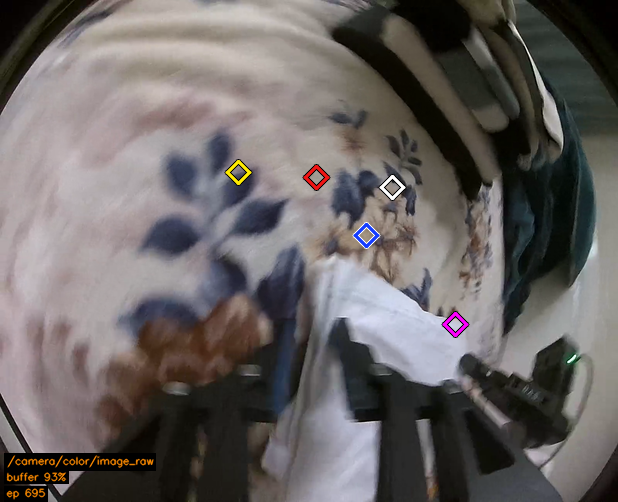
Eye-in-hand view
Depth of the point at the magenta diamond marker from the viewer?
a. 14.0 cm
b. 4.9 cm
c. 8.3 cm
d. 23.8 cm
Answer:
d
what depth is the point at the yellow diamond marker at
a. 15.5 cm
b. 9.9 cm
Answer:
b
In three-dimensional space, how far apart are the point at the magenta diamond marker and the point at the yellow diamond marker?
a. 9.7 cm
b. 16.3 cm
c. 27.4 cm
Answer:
c
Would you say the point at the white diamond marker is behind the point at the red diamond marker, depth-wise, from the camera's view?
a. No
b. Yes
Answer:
b
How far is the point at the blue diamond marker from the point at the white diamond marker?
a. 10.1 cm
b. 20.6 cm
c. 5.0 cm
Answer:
c
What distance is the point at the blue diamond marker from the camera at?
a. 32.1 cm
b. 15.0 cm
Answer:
b
